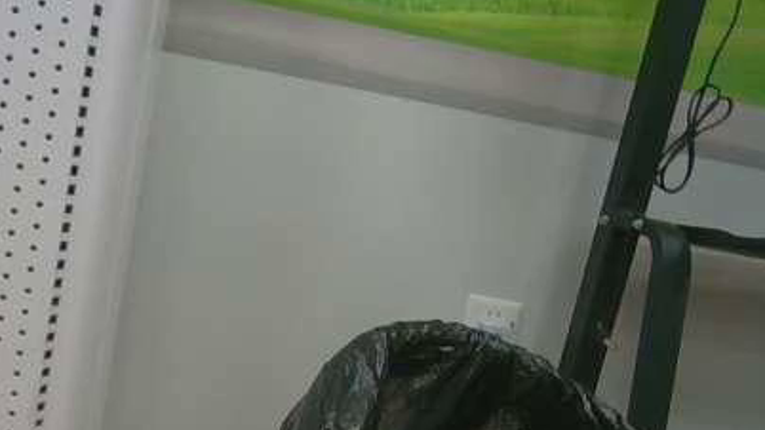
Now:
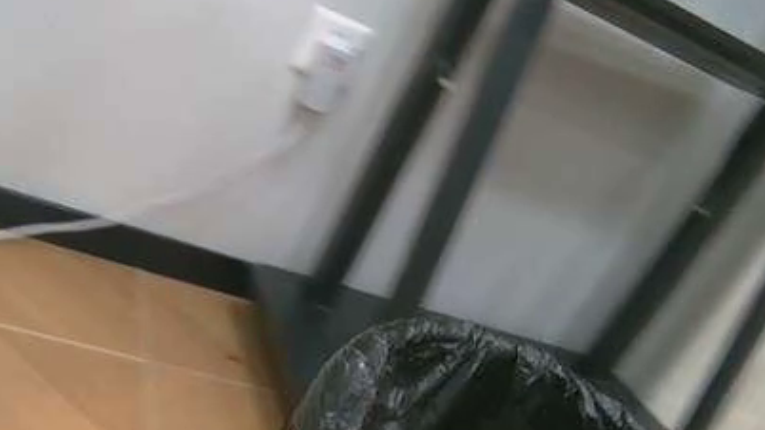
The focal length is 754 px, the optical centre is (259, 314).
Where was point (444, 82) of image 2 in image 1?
[607, 341]
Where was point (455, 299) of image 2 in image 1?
out of view
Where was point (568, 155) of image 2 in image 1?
[740, 376]
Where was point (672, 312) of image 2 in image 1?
out of view
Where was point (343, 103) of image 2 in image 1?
hidden
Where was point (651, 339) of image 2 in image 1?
out of view
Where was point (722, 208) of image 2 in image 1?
out of view
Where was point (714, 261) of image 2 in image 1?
out of view
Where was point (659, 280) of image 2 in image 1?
out of view
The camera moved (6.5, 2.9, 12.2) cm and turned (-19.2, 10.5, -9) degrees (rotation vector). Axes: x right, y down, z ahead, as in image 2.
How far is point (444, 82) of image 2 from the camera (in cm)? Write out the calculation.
In image 1: (607, 341)
Lens distortion: small
Without the rotation = (607, 341) rotated by (19.2, -10.5, 9) degrees = (470, 132)
Shift in y = 132 - 82 = 50 px
Pixels from centre = 132 - 314 = -182 px
Depth = (focal length · move down - pixels from centre · move ahead) / shift = (754 · 2.9 - (-182) · 12.2) / 50 = (2186.6 - (-2220.4)) / 50 = 4407 / 50 = 88.1 cm
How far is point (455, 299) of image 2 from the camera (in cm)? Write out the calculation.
In image 1: out of view, so can't triangulate
Depth by eye ≈ 123.1 cm
